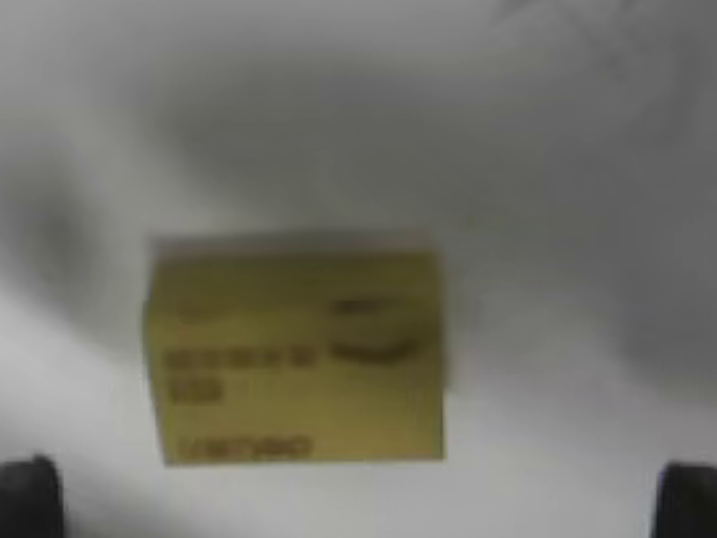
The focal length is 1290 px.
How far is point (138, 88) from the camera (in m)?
0.14
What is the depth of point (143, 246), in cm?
14.6
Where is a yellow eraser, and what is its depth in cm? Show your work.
Position in the image: (299, 352)
Edges: (143, 351), (444, 345)
Size in pixels = √((444 - 143)² + (351 - 345)²) = 301 px
Real size ≈ 3.3 cm
Depth = focal length × real size / size in pixels = 1290 × 3.3 / 301 = 14.1 cm
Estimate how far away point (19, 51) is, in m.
0.14
